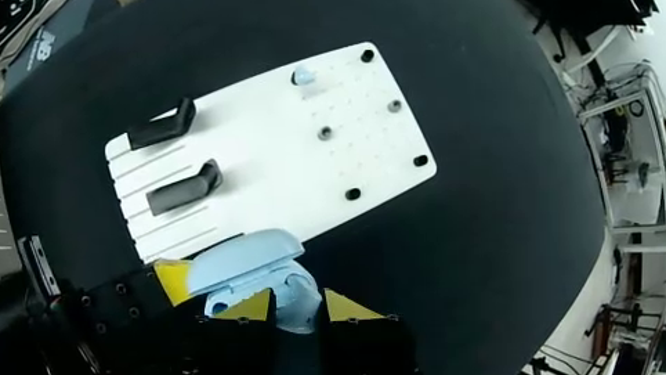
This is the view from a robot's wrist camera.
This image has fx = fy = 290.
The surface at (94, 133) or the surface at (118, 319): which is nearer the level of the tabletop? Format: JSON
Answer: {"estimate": "surface at (94, 133)"}
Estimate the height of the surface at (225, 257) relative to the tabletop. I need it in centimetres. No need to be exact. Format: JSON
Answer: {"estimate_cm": 15}
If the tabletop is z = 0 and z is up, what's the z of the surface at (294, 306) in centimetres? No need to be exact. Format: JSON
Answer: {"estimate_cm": 15}
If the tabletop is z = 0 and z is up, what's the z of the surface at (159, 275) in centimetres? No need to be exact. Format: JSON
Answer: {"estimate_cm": 15}
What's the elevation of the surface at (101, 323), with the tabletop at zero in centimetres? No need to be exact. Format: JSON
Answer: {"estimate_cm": 15}
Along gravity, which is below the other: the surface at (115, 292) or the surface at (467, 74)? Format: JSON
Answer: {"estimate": "surface at (467, 74)"}
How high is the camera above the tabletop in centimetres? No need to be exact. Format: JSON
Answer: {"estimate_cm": 26}
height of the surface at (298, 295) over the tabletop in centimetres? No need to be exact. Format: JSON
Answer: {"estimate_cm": 16}
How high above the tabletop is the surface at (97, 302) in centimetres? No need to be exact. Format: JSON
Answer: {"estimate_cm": 15}
